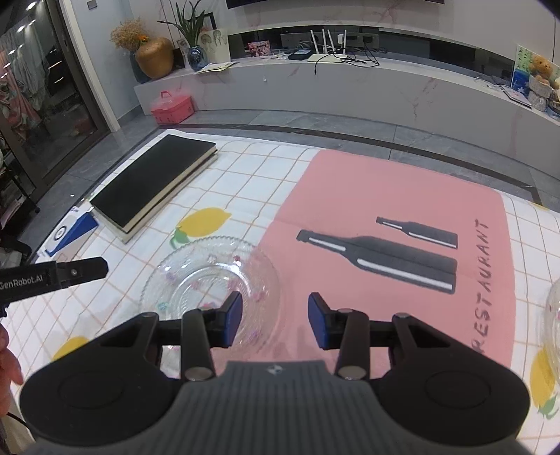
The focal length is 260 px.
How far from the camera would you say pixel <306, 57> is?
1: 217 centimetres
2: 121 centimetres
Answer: 2
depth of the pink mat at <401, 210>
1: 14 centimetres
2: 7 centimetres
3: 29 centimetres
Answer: 3
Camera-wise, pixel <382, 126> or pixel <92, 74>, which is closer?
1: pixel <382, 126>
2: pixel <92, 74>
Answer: 1
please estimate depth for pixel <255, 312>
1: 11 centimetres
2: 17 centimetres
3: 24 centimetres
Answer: 3
